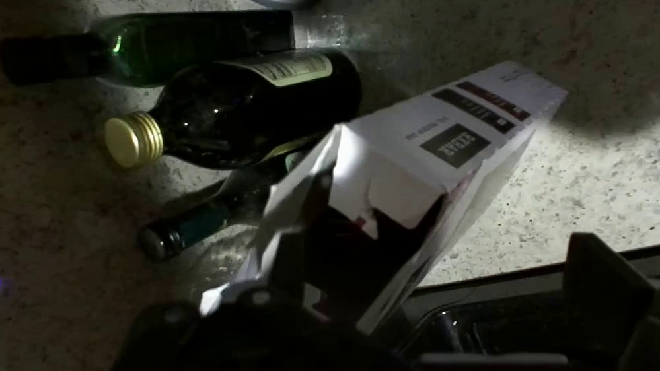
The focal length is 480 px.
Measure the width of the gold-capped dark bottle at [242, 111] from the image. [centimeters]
approx. 8.3 cm
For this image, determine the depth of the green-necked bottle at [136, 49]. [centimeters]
approx. 37.4 cm
